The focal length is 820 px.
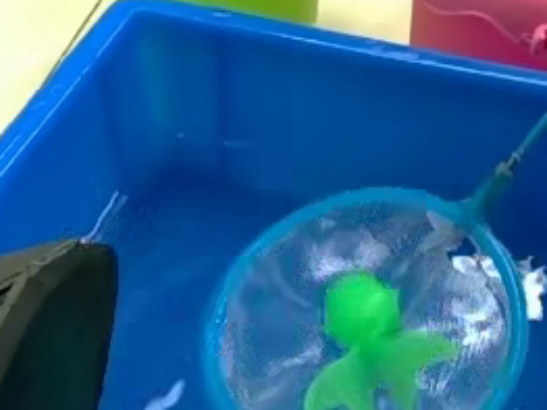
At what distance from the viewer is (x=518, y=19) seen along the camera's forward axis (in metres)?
0.261

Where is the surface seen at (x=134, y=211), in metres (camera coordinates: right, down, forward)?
(-0.047, 0.003, 0.290)

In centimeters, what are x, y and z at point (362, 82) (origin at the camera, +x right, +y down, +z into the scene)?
(2.8, -3.7, 25.0)

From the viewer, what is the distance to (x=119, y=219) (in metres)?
0.287

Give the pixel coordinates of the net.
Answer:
(365, 329)

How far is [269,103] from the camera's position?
268 mm

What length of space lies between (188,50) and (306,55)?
40 mm

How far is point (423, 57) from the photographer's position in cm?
24.1

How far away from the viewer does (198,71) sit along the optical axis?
0.270m

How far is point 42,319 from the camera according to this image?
7.2 cm

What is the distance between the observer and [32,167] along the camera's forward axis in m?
0.228

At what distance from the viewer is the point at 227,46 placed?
26.0 cm
